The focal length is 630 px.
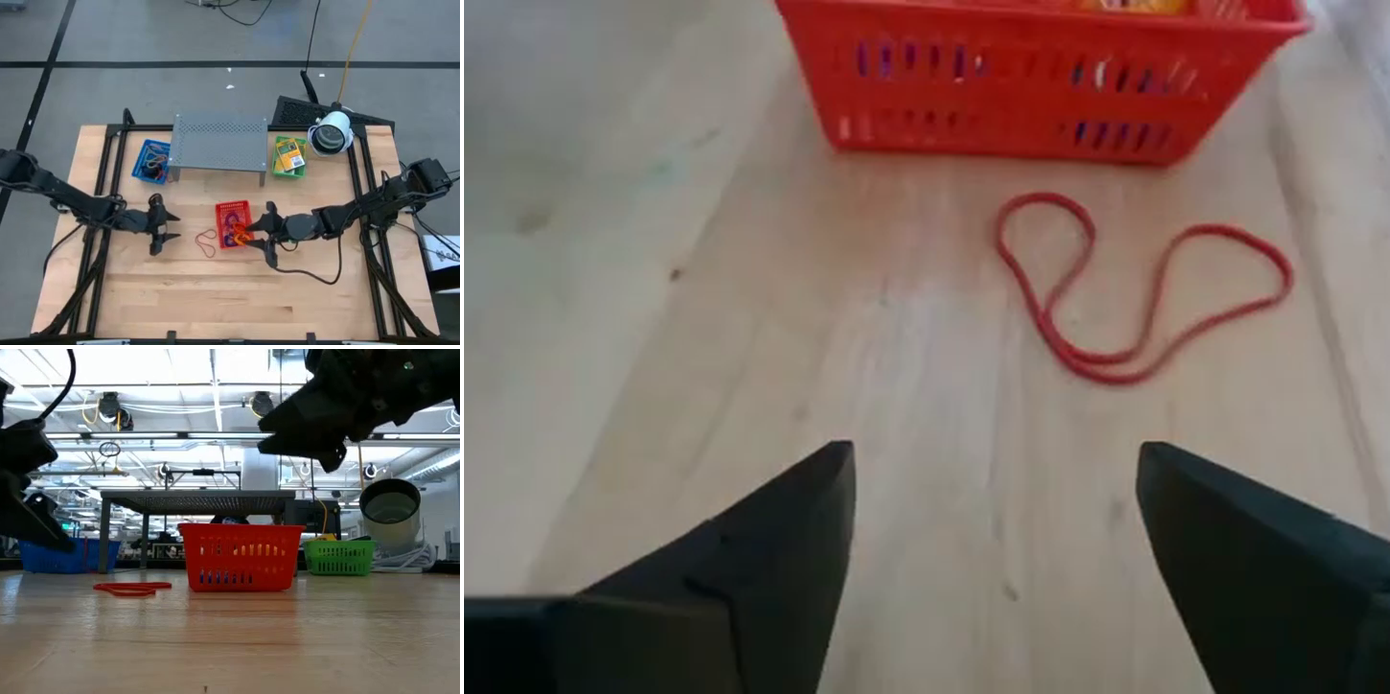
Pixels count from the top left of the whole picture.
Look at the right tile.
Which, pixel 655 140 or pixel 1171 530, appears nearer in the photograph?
pixel 1171 530

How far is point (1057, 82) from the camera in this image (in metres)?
0.187

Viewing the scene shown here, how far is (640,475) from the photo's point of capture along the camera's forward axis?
0.146 meters

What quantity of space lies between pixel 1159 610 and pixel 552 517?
0.443ft

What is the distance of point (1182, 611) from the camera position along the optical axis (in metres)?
0.090

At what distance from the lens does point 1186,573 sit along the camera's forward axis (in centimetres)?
8.9

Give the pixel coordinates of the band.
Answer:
(1155, 290)

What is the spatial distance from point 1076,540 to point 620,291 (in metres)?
0.139

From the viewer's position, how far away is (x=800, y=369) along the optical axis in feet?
0.541

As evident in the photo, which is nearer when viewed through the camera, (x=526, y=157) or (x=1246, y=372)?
(x=1246, y=372)

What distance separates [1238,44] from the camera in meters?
0.173

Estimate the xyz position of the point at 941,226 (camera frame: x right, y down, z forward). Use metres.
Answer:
(0.005, -0.038, 0.199)

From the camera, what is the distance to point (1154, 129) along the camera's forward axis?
0.664ft

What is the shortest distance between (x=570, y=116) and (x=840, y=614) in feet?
0.645

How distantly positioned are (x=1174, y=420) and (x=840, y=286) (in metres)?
0.099

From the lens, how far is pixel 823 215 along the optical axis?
0.199 metres

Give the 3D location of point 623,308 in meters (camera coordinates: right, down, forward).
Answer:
(-0.084, -0.011, 0.174)

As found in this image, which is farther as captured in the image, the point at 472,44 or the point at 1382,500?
the point at 472,44
